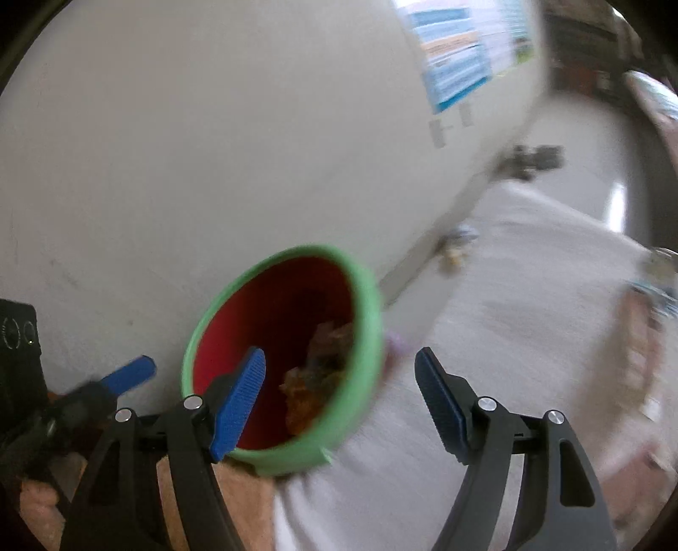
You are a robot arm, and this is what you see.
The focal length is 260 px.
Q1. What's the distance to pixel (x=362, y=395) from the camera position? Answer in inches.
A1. about 7.2 inches

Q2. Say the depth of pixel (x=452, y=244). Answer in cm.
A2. about 75.7 centimeters

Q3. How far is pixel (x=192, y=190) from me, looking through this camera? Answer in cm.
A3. about 31.3 centimeters

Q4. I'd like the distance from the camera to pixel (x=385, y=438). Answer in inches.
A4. about 7.2 inches

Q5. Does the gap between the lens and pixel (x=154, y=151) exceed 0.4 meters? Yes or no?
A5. no

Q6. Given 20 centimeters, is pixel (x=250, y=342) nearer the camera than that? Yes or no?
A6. no

